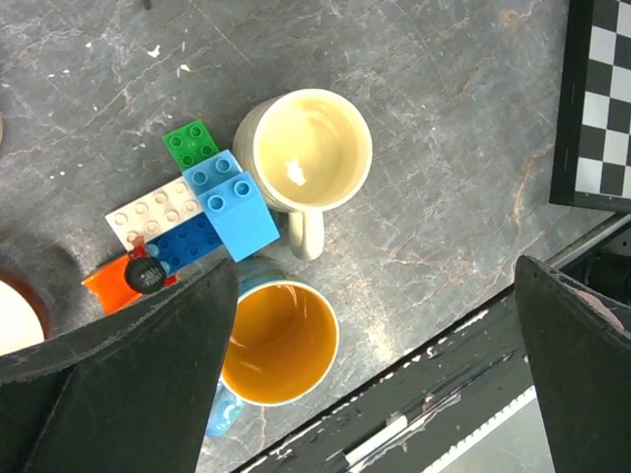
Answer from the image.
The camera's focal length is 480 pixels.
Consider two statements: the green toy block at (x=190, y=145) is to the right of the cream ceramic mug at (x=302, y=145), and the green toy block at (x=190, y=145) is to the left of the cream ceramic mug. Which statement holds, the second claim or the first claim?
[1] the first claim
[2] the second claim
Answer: [2]
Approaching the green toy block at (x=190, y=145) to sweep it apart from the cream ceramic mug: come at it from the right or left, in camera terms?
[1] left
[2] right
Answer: [2]
